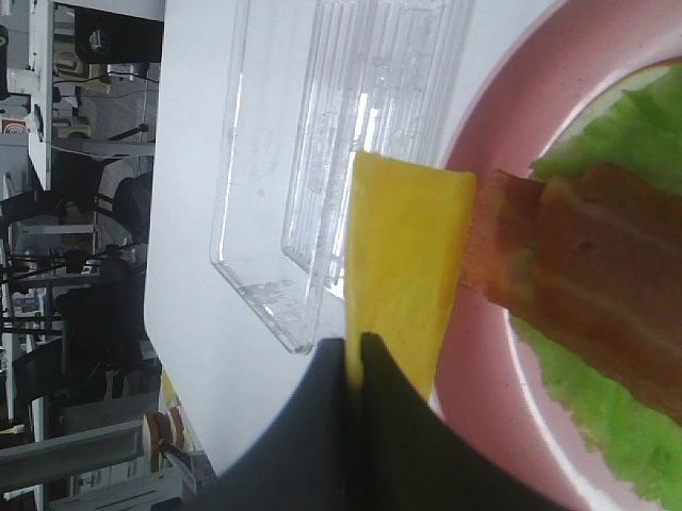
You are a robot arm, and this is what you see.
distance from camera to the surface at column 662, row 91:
14.1 centimeters
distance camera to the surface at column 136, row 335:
211.4 centimeters
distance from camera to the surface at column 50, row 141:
198.8 centimeters
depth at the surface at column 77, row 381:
207.4 centimeters
